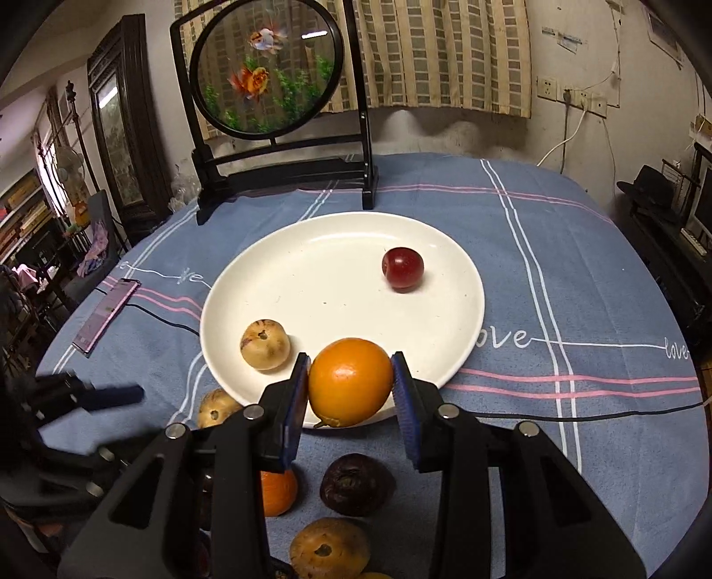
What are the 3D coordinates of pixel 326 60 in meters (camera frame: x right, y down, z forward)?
(-0.040, -0.362, 0.316)

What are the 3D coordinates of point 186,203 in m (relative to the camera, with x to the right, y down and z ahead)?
(-0.866, -0.456, 1.185)

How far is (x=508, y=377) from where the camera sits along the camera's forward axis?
17.4 centimetres

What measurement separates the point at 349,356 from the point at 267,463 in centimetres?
5.1

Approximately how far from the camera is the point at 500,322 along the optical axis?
21.1cm

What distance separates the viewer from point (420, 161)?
517 millimetres

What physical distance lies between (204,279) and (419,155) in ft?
1.659

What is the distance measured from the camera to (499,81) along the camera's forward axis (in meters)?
0.600

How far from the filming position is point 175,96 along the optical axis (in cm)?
93.7

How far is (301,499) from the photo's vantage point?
137 mm

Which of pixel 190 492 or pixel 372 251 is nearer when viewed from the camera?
pixel 190 492

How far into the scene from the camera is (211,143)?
112.1 centimetres

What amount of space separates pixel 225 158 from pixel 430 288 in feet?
1.530

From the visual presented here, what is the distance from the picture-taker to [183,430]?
0.204ft

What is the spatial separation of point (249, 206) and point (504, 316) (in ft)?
1.460

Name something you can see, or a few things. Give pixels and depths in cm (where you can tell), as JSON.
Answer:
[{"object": "phone", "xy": [107, 313]}, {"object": "black hat", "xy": [651, 182]}, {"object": "blue tablecloth", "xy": [578, 284], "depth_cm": 21.7}, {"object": "black cable", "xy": [165, 321]}, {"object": "round goldfish screen", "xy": [266, 71], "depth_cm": 33.5}, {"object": "black stand", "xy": [285, 172], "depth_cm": 46.7}]

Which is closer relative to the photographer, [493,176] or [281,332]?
[281,332]

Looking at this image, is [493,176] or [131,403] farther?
[493,176]
